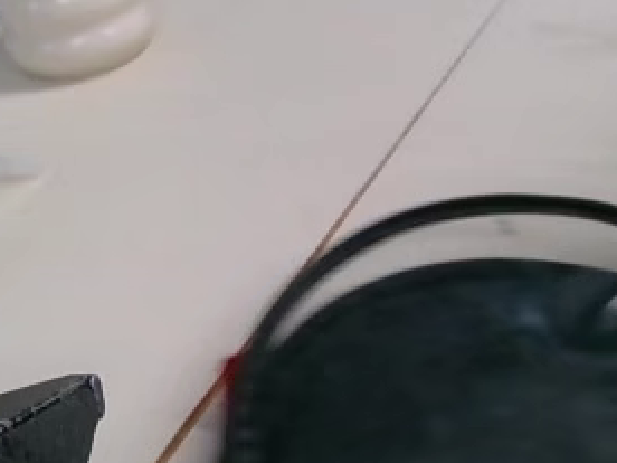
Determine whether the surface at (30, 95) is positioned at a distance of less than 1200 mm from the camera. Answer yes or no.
Yes

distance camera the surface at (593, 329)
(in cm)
29.3 cm

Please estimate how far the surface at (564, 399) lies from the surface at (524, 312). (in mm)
43 mm

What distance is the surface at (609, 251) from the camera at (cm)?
33.8 cm

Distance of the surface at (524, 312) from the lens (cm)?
30.5 cm

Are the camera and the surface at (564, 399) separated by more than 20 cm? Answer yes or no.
Yes

